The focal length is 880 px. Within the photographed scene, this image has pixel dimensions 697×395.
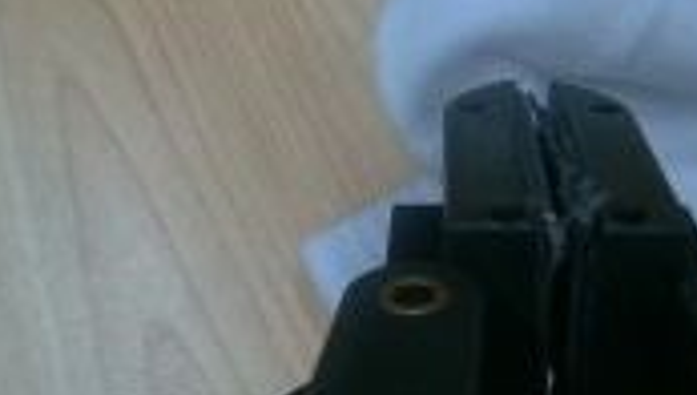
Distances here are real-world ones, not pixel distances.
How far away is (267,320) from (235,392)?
1.2 centimetres

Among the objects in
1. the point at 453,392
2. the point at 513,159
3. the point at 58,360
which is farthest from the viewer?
the point at 58,360

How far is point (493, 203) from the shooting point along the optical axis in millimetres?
80

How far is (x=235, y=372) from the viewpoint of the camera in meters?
0.142

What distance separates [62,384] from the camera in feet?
0.479

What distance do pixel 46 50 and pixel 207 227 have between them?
4.8 centimetres

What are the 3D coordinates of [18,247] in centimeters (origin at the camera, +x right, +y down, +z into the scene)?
(-5.5, 0.8, 15.4)

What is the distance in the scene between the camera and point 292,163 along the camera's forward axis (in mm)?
152

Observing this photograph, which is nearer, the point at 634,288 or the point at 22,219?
the point at 634,288

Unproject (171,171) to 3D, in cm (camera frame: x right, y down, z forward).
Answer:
(-3.0, -0.5, 15.5)

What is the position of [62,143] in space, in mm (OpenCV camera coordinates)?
(-50, -10, 159)

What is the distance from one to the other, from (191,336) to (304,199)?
1.11 inches

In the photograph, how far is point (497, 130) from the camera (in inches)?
3.67

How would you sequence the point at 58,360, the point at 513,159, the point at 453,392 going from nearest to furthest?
the point at 453,392 → the point at 513,159 → the point at 58,360

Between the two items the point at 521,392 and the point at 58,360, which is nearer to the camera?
the point at 521,392

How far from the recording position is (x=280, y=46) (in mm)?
159

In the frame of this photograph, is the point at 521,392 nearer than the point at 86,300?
Yes

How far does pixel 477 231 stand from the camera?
0.078 m

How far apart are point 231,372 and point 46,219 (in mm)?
42

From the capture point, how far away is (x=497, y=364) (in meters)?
0.080

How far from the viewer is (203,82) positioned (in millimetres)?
159
